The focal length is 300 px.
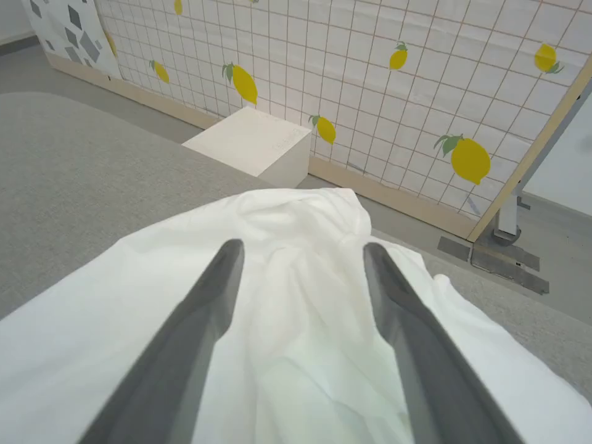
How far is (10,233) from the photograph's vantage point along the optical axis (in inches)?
8.71

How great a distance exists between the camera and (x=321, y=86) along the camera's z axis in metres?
0.71

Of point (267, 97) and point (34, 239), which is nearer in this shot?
point (34, 239)

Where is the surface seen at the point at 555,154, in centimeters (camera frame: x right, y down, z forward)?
(61.1, -15.9, 70.2)

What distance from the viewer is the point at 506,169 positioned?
2.000 feet

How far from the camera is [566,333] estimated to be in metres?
0.21

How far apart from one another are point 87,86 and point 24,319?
141.3 cm

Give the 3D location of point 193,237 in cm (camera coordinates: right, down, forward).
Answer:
(-7.0, 1.0, 20.4)

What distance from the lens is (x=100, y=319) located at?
6.97 inches

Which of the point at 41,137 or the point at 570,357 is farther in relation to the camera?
the point at 41,137

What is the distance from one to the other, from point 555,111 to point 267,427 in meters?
0.66

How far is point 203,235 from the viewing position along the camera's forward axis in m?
0.20

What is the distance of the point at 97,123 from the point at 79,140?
0.05 meters

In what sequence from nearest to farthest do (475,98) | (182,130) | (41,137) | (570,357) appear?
(570,357)
(41,137)
(475,98)
(182,130)

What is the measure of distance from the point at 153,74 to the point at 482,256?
3.669 feet

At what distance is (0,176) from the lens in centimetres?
26.9

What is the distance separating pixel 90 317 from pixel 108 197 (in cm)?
12.1

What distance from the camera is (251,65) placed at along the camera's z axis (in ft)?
2.54

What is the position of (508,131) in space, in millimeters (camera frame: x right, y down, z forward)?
(400, -171, 566)

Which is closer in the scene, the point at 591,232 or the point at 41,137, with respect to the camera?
the point at 41,137

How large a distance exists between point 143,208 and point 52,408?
149 mm

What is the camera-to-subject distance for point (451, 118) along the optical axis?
60.7 centimetres

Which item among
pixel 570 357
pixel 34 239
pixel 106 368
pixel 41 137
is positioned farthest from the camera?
pixel 41 137
